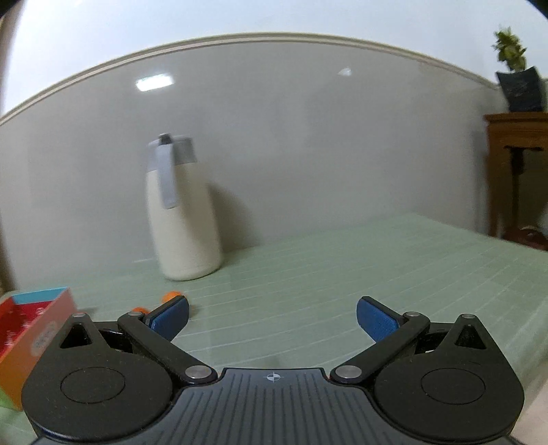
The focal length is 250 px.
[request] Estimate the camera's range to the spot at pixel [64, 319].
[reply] 11 inches.
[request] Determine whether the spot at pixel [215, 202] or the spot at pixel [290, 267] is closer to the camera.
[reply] The spot at pixel [290, 267].
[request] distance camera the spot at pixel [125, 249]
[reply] 21 inches.
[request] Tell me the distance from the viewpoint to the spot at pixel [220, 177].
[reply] 22 inches.
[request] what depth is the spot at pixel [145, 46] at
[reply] 18 inches.
